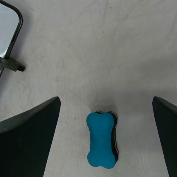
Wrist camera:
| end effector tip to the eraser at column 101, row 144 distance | 3.3 in |
